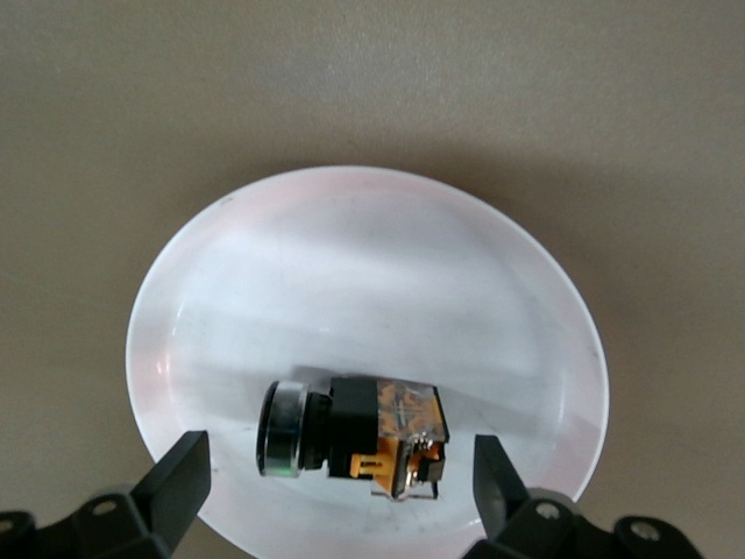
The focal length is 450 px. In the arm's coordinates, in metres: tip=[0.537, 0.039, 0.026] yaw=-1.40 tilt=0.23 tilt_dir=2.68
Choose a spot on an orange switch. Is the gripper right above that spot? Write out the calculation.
Orange switch: pixel (349, 434)
Going straight down, the gripper lands at: (345, 445)
Offset right in the picture ≈ 0.004 m
Offset up in the picture ≈ 0.009 m
Picture right, in the arm's axes = (cos(yaw), sin(yaw)) = (cos(-1.40), sin(-1.40)) = (0.170, -0.985)
Picture up, in the arm's axes = (-sin(yaw), cos(yaw)) = (0.985, 0.170)
Move = offset right × picture right + offset up × picture up = 0.004 × (0.170, -0.985) + 0.009 × (0.985, 0.170) = (0.010, -0.002) m
New position = tip + move = (0.537, 0.039) + (0.010, -0.002) = (0.547, 0.037) m
Distance to move = √(0.010² + (-0.002)²) = 0.010 m
Lined up (within 0.02 m)? 0.010 < 0.02, so yes
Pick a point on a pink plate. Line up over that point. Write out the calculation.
Pink plate: pixel (373, 280)
Going straight down, the gripper lands at: (345, 445)
Offset right in the picture ≈ 0.007 m
Offset up in the picture ≈ 0.055 m
Picture right, in the arm's axes = (cos(yaw), sin(yaw)) = (cos(-1.40), sin(-1.40)) = (0.170, -0.985)
Picture up, in the arm's axes = (-sin(yaw), cos(yaw)) = (0.985, 0.170)
Move = offset right × picture right + offset up × picture up = 0.007 × (0.170, -0.985) + 0.055 × (0.985, 0.170) = (0.055, 0.002) m
New position = tip + move = (0.537, 0.039) + (0.055, 0.002) = (0.592, 0.041) m
Distance to move = √(0.055² + 0.002²) = 0.055 m
Lined up to begin with (within 0.02 m)? 0.055 ≥ 0.02, so no
